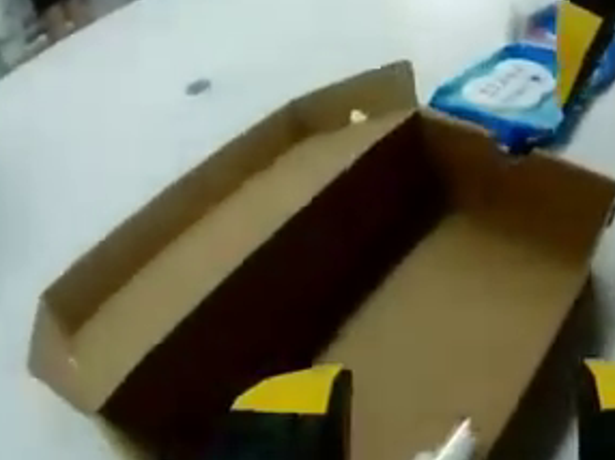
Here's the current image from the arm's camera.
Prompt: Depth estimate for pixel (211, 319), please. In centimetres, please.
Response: 24.4

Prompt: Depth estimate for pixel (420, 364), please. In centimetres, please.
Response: 27.4

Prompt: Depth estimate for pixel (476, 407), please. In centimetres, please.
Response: 24.6

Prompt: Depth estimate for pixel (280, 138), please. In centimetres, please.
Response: 42.4

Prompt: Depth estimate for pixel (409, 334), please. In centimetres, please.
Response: 29.0

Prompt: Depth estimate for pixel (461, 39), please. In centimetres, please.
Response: 55.0

